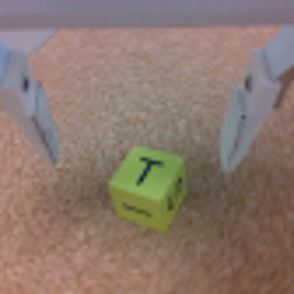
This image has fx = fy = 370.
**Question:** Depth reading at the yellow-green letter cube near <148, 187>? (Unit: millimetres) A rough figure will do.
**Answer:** 211

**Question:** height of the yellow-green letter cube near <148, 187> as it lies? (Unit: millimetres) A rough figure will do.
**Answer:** 34

